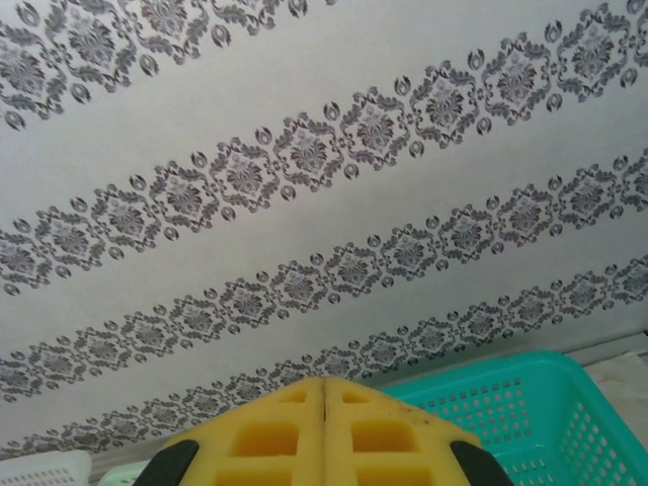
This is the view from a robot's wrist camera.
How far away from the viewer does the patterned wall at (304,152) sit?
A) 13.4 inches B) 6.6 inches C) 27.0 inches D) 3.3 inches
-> A)
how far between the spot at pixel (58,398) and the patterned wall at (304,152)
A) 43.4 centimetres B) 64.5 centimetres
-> A)
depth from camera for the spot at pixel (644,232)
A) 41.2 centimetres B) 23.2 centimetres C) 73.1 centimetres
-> A)
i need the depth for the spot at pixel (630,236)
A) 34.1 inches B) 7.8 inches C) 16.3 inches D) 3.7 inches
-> C)
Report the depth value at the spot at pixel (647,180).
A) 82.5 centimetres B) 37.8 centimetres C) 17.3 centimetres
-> B)
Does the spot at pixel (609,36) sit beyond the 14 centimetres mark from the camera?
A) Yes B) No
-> A)
